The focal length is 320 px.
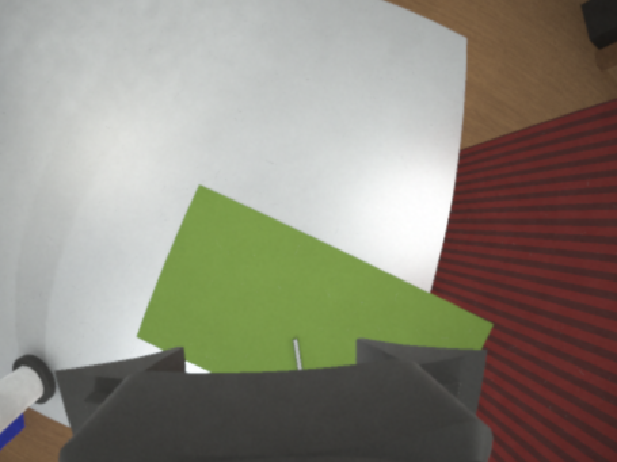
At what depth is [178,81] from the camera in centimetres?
39.7

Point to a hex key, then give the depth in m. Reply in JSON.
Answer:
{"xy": [297, 354], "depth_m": 0.423}

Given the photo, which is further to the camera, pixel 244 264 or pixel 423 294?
pixel 423 294

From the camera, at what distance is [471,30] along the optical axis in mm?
1349

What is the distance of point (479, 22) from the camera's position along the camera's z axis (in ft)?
4.461

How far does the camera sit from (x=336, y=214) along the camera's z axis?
0.437 metres

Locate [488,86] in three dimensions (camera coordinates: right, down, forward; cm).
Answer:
(94.5, -73.8, 136.3)

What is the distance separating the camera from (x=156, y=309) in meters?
0.399

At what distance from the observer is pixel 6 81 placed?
1.115 feet

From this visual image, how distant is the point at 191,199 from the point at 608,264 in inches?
28.67

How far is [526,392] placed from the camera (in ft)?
1.698

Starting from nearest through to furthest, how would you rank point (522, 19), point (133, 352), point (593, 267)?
point (133, 352), point (593, 267), point (522, 19)

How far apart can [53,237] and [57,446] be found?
163.5 centimetres

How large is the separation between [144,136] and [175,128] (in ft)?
0.154

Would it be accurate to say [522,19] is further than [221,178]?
Yes

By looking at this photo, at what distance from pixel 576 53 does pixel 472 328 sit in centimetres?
248.4

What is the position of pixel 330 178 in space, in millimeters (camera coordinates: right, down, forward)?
(30, -72, 434)

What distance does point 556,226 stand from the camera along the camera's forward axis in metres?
0.572
